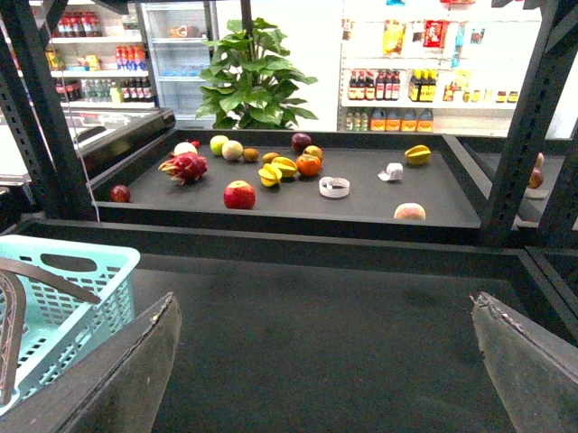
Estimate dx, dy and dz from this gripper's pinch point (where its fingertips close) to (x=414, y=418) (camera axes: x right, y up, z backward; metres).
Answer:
(0.176, -0.267, -0.421)

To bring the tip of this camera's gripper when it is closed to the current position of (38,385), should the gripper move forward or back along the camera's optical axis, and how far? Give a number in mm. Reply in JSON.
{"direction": "forward", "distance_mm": 303}

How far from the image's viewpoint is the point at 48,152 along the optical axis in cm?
85.9

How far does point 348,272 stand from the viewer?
0.800 metres

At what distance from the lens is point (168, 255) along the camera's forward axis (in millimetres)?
871

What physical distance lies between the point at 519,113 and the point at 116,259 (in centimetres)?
75.2

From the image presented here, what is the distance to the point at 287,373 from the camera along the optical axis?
590mm

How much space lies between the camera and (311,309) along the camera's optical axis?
0.708m

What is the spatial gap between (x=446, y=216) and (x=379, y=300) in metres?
0.418

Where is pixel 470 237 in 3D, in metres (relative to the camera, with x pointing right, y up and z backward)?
(0.429, -0.040, -0.846)

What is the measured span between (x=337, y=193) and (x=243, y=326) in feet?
1.919

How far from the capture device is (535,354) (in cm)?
7.6

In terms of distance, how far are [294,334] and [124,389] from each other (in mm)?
614

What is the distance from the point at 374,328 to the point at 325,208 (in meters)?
0.470

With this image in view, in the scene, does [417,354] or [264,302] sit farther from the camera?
[264,302]

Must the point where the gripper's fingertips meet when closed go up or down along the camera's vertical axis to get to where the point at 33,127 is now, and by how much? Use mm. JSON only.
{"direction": "up", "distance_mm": 236}

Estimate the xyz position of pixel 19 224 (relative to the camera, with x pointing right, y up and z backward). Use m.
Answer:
(-0.659, -0.008, -0.869)

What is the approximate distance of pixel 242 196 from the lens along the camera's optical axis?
3.402ft

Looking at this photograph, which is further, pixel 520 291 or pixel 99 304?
pixel 520 291

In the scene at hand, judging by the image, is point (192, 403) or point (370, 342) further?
point (370, 342)

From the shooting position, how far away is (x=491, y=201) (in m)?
0.745

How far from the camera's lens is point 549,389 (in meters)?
0.074

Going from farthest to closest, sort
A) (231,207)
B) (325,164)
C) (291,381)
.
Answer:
(325,164)
(231,207)
(291,381)

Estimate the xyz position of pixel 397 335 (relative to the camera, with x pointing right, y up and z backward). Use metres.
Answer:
(0.196, -0.207, -0.649)

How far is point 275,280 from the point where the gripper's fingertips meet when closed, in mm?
694

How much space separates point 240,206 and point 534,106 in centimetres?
72.5

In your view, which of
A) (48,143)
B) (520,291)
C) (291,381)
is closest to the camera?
(291,381)
